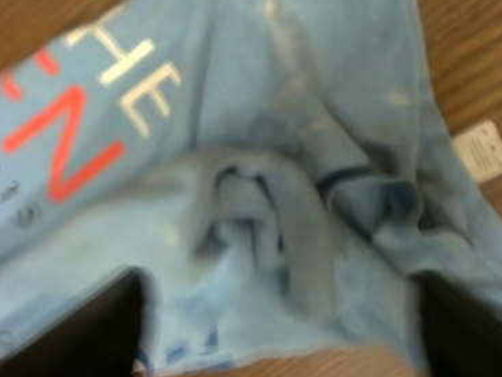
What direction, left or right, puts the gripper in line with the blue fabric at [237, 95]? -> Left
How much farther forward along the approach axis is the blue fabric than the fingertips, in millimetres? Spell it out. -> One hundred thirty-seven millimetres
